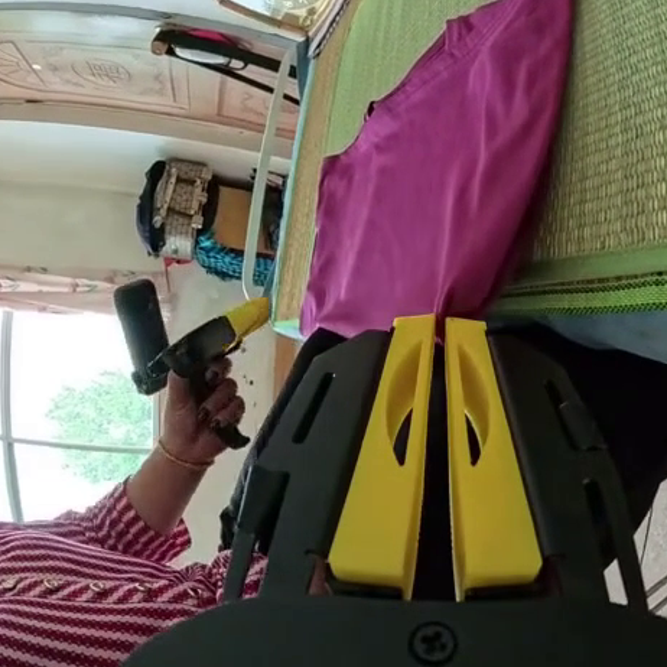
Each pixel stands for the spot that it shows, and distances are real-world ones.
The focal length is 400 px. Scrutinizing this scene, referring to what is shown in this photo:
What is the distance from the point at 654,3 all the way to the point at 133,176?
129.04 inches

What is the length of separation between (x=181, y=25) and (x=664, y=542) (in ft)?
6.95

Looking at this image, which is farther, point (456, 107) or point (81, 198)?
point (81, 198)

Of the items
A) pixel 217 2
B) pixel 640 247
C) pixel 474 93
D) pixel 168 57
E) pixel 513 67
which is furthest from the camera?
pixel 168 57

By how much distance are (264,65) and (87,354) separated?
9.207 feet

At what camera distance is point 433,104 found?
398mm

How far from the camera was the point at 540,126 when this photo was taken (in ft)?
0.74

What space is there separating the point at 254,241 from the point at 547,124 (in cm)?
109.7

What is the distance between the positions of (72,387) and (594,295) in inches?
151.66

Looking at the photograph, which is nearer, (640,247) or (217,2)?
(640,247)

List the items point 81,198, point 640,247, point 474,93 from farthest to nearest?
point 81,198 → point 474,93 → point 640,247

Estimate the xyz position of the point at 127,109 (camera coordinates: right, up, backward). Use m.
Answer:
(-1.247, 1.242, -2.028)

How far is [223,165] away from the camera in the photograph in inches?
100.27

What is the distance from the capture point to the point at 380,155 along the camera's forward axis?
0.53 meters

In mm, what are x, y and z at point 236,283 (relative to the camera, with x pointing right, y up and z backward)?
(-806, 398, -3318)

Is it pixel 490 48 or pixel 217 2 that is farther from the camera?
pixel 217 2

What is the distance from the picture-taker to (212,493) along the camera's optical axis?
3355mm

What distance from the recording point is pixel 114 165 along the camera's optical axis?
2.58 metres

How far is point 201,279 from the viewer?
128.17 inches

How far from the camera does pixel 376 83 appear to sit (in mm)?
629

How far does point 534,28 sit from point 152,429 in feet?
12.42

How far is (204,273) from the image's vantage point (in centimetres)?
326.0

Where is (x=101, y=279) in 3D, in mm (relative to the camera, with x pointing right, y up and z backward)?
(-1849, 407, -3000)
